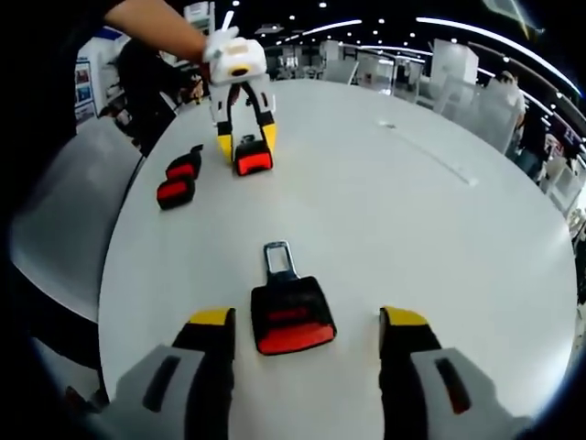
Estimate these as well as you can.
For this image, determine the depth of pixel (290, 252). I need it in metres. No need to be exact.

0.17

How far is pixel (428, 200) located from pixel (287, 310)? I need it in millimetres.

225

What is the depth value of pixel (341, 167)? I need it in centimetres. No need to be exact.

27

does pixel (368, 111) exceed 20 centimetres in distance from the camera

yes

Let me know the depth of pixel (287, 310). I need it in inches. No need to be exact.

4

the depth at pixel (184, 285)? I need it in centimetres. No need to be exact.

14

